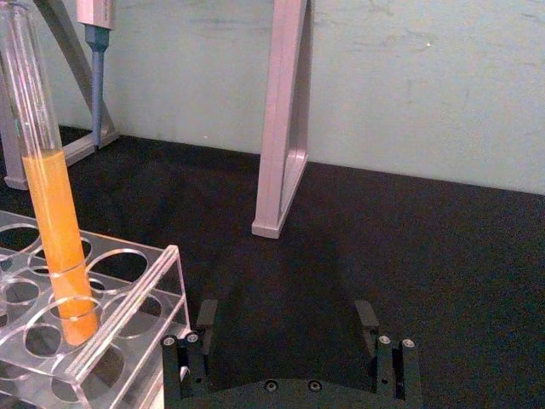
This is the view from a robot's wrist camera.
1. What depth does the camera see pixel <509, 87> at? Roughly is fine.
It's 36 cm away.
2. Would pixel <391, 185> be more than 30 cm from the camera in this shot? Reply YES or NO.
YES
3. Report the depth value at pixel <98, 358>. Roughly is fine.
The camera is 14 cm from pixel <98, 358>.
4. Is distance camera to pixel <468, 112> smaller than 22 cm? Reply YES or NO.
NO
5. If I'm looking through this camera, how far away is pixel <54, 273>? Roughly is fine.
It's about 17 cm away.
